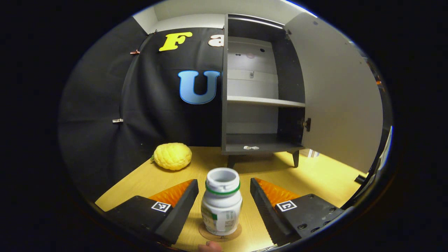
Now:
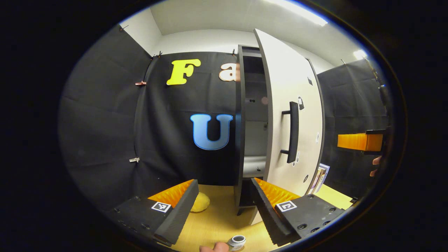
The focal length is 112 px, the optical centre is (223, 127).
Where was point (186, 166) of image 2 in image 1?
[170, 124]
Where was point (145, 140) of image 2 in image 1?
[132, 101]
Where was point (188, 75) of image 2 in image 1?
[180, 42]
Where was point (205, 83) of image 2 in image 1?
[195, 48]
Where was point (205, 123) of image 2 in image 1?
[192, 78]
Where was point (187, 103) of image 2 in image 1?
[176, 63]
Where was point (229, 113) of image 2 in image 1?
[216, 70]
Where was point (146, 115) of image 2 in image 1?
[136, 77]
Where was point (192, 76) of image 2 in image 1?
[183, 43]
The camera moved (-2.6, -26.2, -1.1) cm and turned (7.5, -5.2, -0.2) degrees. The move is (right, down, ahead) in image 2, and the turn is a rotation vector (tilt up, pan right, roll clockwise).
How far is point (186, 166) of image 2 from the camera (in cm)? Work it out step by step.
Same point in image 1: (170, 124)
Lens distortion: too large to triangulate
Estimated depth ≈ 78.0 cm
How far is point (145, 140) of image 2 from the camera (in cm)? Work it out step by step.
Same point in image 1: (132, 101)
Lens distortion: too large to triangulate
Estimated depth ≈ 73.1 cm
